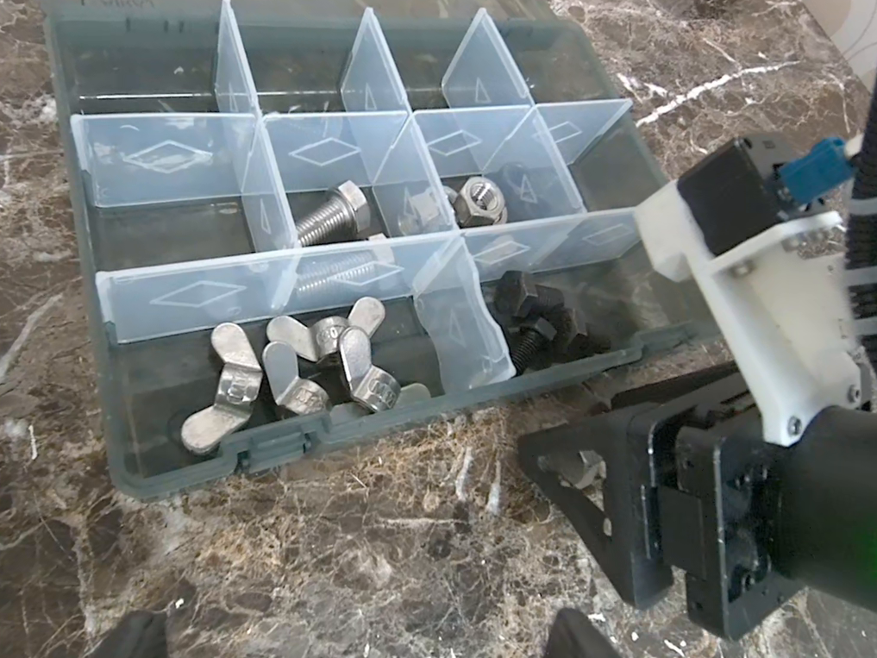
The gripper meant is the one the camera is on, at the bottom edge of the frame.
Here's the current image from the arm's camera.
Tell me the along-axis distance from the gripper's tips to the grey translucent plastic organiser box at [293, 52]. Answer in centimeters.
~26.6 cm
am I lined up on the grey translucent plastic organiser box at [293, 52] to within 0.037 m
No
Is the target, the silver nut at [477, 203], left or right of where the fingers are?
Right
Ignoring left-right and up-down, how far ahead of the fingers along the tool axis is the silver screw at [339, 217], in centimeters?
~21.0 cm
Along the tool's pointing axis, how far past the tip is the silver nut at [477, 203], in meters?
~0.240 m
